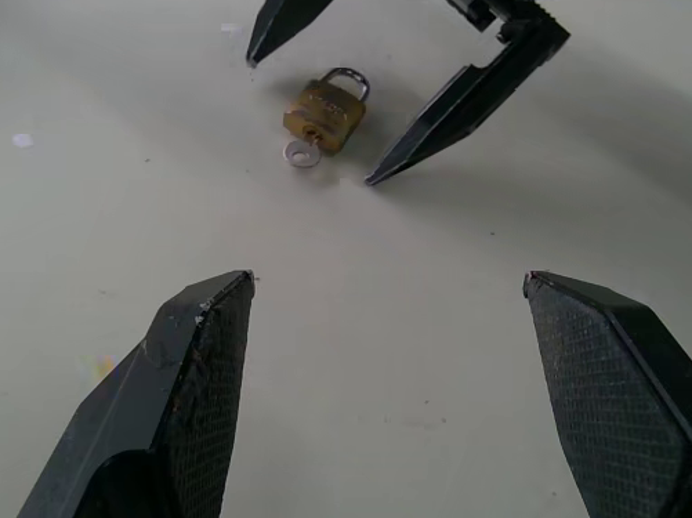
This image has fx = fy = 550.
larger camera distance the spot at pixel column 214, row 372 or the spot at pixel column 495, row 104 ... the spot at pixel column 495, row 104
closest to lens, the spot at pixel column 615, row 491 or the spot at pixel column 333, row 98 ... the spot at pixel column 615, row 491
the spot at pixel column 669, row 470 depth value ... 0.061m
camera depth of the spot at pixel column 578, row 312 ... 0.083m
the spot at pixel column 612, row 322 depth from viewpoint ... 0.074m
